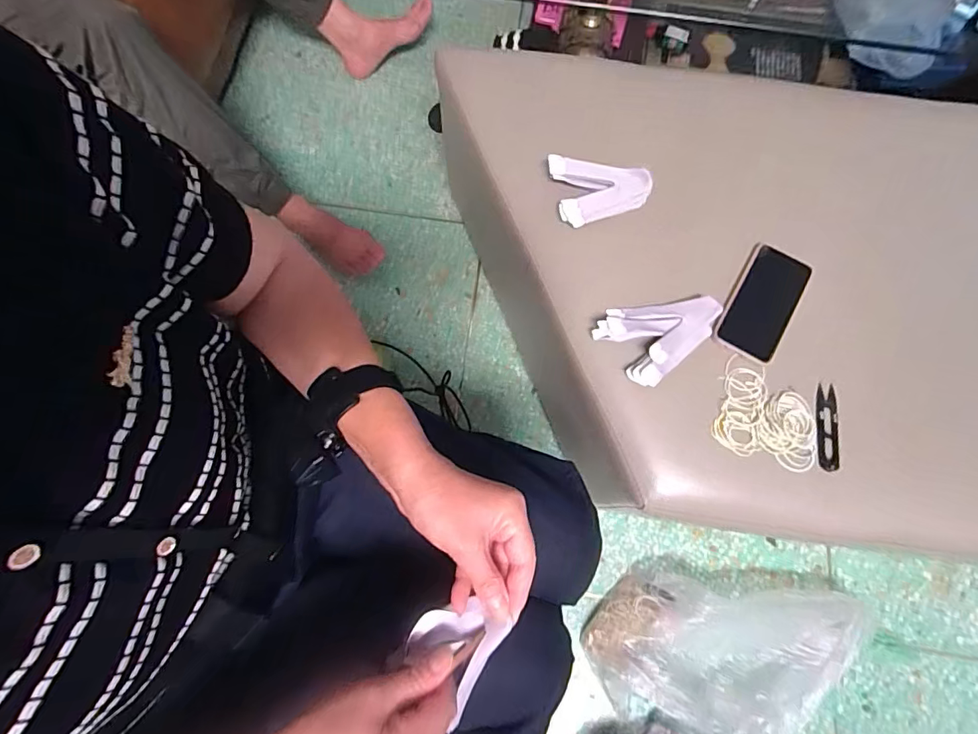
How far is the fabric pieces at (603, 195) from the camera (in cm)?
61.9
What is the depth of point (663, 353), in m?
0.573
